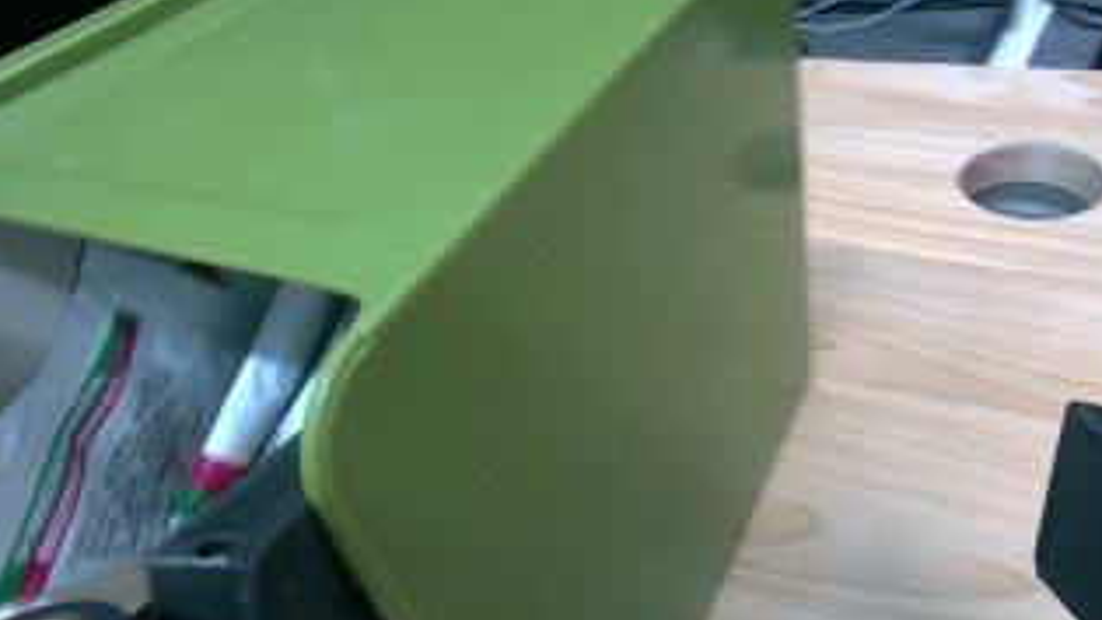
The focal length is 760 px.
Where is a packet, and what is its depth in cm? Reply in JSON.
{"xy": [120, 397], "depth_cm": 14.4}
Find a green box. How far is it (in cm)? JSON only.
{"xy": [498, 155], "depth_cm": 9.0}
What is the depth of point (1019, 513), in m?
0.187
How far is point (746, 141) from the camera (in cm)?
14.8
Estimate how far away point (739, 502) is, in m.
0.189
